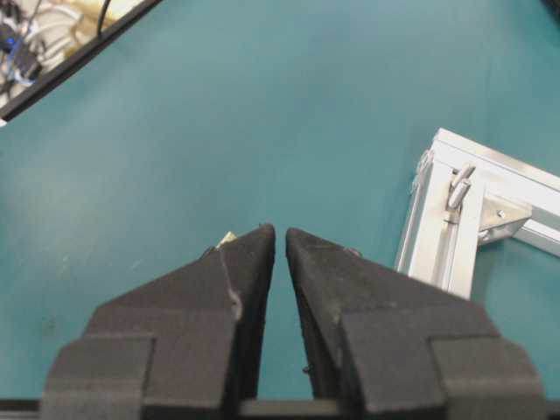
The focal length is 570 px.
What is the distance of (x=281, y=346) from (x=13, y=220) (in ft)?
0.42

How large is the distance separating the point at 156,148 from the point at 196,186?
0.03 meters

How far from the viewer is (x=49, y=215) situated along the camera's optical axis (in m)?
0.25

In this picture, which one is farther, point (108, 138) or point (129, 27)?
point (129, 27)

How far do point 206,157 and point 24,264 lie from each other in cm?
10.4

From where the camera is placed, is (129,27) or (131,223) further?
(129,27)

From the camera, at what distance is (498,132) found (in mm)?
357

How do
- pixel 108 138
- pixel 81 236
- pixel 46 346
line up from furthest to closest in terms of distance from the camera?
pixel 108 138 → pixel 81 236 → pixel 46 346

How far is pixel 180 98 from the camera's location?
319mm

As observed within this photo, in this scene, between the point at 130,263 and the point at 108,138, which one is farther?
the point at 108,138

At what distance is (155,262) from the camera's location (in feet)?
0.81

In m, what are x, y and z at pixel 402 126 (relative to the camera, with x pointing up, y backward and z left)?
(0.055, -0.344, -0.076)

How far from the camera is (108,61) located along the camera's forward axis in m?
0.33

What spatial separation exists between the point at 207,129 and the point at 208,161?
0.02 metres

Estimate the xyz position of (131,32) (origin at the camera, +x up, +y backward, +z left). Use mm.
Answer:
(113, -347, 89)

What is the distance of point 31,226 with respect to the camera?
0.25m

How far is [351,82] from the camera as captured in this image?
361mm

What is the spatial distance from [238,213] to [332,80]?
0.13 metres

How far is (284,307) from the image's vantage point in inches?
9.65

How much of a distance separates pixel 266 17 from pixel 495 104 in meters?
0.17

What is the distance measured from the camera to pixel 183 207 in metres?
0.27

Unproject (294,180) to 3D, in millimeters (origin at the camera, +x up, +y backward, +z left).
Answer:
(19, -296, -9)

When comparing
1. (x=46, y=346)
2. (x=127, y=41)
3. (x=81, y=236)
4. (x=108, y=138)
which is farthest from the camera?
(x=127, y=41)
